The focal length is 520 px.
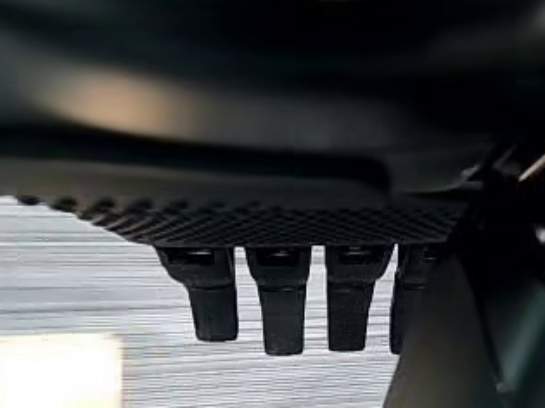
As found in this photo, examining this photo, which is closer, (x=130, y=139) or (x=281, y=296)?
(x=130, y=139)

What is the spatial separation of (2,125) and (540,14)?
54 millimetres

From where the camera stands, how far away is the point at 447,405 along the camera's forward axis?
68 millimetres

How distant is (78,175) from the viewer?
6.7 centimetres

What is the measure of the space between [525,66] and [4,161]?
0.057m

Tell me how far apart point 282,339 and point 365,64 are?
136 millimetres

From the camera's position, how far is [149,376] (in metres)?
0.588

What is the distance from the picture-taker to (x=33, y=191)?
72 mm

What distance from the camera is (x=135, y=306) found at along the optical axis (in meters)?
0.619

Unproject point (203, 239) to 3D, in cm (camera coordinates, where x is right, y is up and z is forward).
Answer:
(-1.2, -0.7, 9.7)

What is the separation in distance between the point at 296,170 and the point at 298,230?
0.027 m

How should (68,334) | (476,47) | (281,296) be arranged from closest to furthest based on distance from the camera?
(476,47)
(281,296)
(68,334)

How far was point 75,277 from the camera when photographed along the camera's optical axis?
0.626 m

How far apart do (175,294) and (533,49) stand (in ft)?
1.995

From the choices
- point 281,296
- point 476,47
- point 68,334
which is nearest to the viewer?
point 476,47

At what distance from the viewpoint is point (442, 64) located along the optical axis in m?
0.052

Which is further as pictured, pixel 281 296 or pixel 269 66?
pixel 281 296

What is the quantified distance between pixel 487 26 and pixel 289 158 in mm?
24

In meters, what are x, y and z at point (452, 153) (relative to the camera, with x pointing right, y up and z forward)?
(0.021, 0.006, 0.061)

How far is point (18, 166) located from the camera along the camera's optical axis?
0.065 m

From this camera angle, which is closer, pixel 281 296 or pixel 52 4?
pixel 52 4

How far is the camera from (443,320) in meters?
0.072

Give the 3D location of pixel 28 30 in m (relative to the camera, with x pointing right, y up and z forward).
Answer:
(-0.022, 0.015, 0.053)
